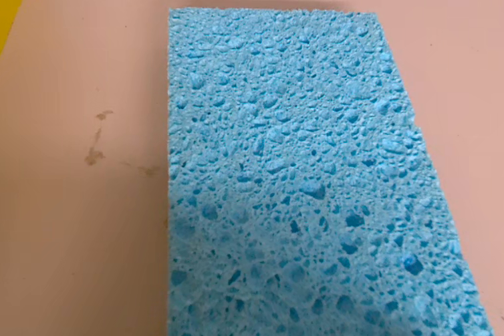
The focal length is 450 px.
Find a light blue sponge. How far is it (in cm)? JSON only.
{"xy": [302, 216], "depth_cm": 11.4}
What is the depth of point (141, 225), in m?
0.12
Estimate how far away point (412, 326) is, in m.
0.10
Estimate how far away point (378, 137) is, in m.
0.13
